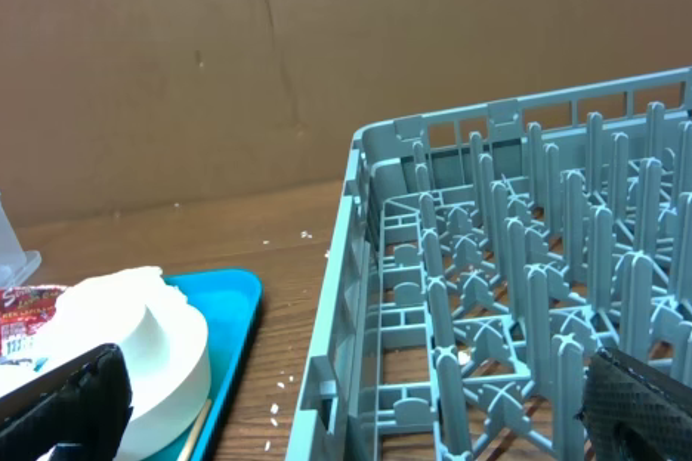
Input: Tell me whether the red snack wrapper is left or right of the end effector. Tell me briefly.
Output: From what I can see, left.
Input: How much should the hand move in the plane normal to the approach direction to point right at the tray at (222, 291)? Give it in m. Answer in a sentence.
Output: Shift 0.129m to the left and 0.202m down.
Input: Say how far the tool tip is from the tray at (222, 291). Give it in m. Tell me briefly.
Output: approx 0.389m
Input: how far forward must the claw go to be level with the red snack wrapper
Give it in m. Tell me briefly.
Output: 0.267m.
